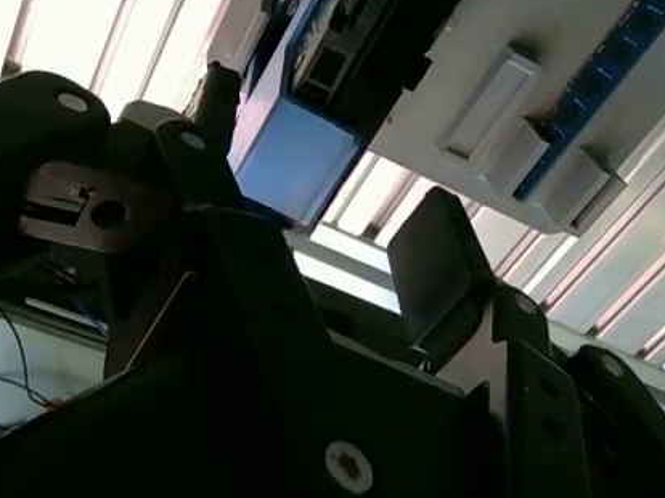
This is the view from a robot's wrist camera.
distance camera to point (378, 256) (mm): 357
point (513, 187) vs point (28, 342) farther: point (28, 342)
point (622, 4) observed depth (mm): 278
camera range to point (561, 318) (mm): 393
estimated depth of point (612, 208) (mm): 348
